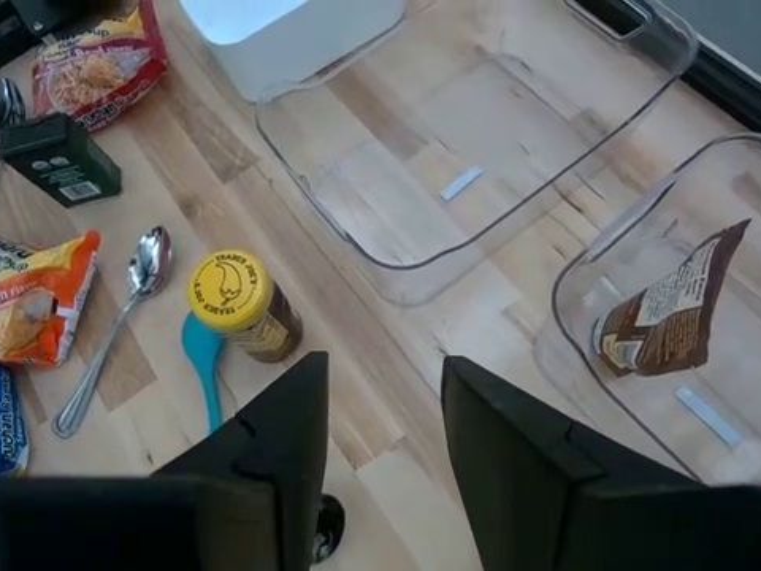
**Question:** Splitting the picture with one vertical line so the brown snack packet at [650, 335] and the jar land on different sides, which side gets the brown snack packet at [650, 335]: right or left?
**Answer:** right

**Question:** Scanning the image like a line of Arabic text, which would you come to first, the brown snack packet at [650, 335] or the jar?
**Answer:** the brown snack packet

